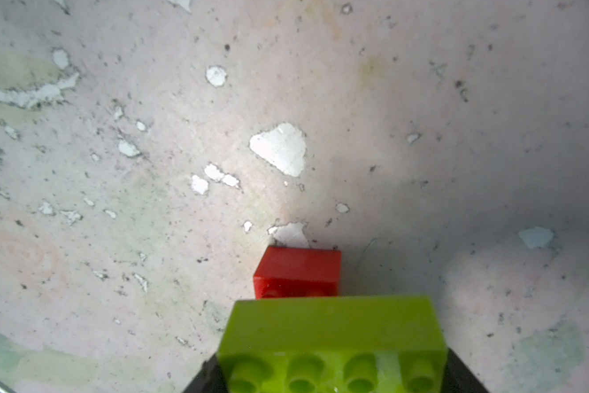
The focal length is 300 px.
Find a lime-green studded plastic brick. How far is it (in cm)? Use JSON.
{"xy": [334, 365], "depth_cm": 8.2}
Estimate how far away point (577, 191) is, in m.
0.11
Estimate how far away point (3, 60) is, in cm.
11.0
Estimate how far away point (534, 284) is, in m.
0.12
